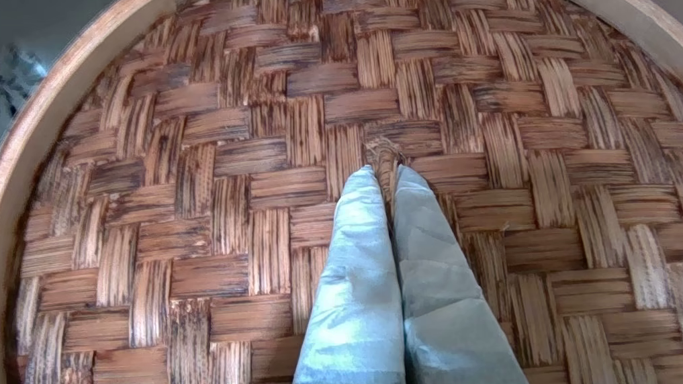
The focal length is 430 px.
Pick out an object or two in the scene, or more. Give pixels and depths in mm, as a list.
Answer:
- weave [218, 214]: 157 mm

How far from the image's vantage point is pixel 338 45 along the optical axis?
0.600ft

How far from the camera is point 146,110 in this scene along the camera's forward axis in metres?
0.17

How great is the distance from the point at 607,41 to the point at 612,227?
8.2cm

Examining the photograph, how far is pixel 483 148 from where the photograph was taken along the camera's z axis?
159 millimetres

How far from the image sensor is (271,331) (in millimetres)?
142

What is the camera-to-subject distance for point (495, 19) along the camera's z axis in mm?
183

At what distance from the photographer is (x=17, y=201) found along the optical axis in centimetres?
16.2

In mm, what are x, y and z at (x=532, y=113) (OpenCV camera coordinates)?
(72, -30, 162)

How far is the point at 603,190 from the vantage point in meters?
0.15

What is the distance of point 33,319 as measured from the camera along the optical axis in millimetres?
150

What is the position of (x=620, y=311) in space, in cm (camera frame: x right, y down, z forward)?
(8.7, 3.8, 13.4)

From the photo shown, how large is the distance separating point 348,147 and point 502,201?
0.06m

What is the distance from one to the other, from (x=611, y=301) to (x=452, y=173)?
0.212ft

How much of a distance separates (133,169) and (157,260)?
39 mm
